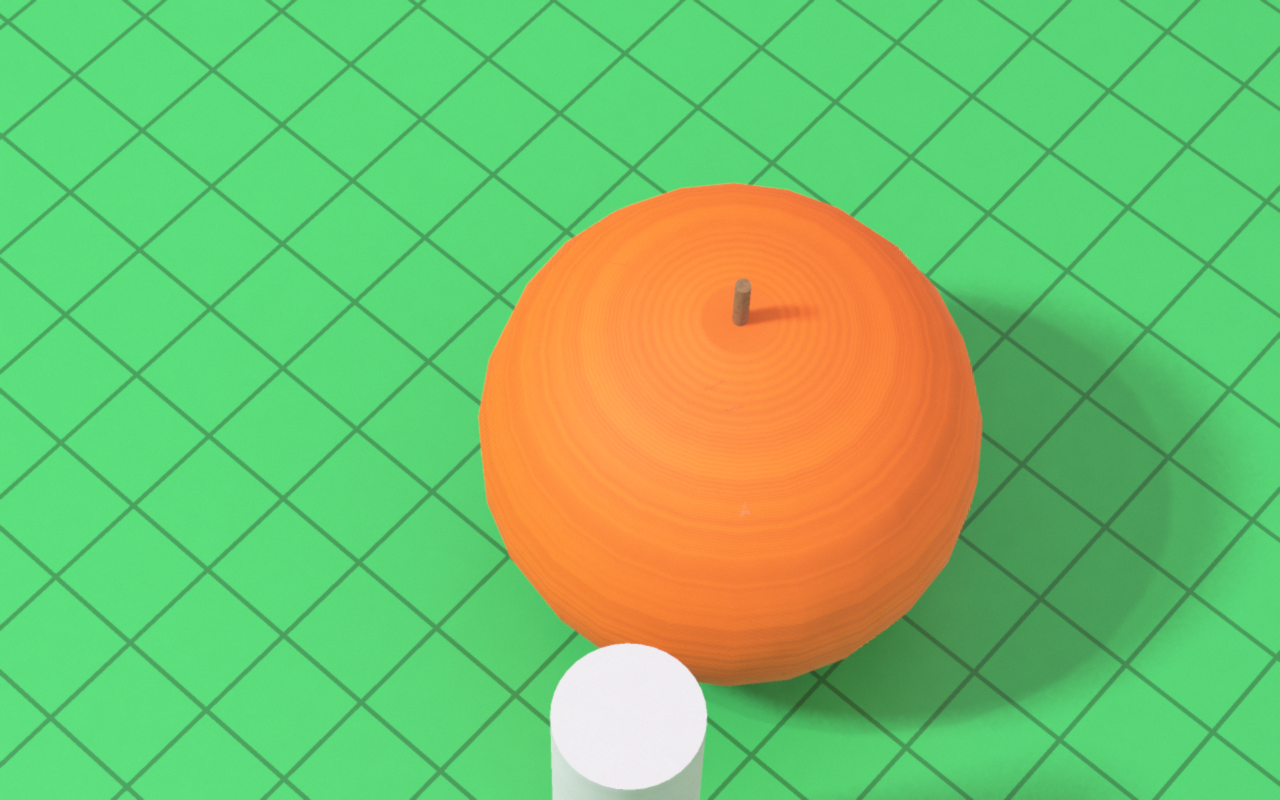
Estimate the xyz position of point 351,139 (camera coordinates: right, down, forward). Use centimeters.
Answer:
(-5.4, -4.9, 54.9)

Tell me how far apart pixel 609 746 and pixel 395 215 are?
0.161m

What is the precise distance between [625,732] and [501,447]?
0.067 meters

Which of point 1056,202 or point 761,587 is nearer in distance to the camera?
point 761,587

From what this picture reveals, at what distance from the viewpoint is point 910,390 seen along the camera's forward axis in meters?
0.450

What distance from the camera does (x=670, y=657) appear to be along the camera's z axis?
0.415 meters

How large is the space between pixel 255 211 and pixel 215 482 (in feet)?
0.183

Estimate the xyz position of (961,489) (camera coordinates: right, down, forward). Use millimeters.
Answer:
(51, 14, 463)

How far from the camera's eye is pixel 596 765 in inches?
16.03

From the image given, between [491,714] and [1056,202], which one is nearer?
[491,714]

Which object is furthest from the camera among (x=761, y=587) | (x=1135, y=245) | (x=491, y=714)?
(x=1135, y=245)

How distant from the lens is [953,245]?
1.772ft

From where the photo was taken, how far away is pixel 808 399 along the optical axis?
44.2cm

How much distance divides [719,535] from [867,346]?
0.037 meters

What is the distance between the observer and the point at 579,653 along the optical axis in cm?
50.1

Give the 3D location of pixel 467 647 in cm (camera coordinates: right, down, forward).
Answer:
(-2.9, 4.2, 50.1)

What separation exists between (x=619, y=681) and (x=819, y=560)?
0.047 meters

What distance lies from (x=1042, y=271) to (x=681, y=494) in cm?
12.4

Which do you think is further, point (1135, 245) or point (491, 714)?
point (1135, 245)

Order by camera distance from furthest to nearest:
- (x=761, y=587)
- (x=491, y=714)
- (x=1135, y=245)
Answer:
1. (x=1135, y=245)
2. (x=491, y=714)
3. (x=761, y=587)

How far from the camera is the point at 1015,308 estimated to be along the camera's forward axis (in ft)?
1.752

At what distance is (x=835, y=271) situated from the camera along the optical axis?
1.487ft

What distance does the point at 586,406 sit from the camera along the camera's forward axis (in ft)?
1.463
